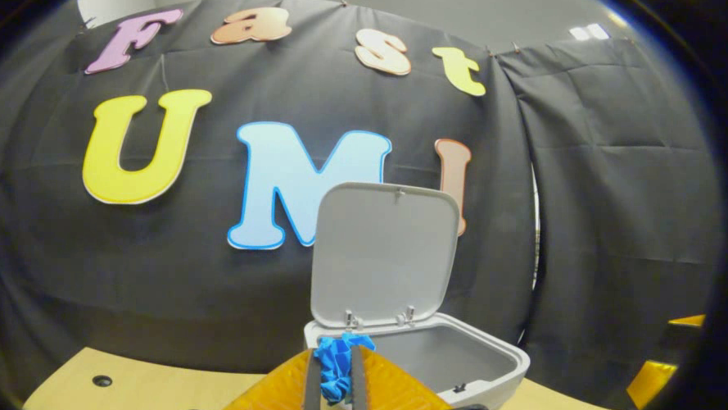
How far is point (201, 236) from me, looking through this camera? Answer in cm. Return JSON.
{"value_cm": 50.0}
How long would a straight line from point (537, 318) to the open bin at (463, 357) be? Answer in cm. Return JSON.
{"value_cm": 81.0}
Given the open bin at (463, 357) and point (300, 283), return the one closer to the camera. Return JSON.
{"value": "open bin at (463, 357)"}
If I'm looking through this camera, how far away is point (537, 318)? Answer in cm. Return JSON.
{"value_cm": 81.2}
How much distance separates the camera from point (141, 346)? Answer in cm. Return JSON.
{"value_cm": 38.0}
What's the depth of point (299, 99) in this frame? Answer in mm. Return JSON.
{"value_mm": 665}
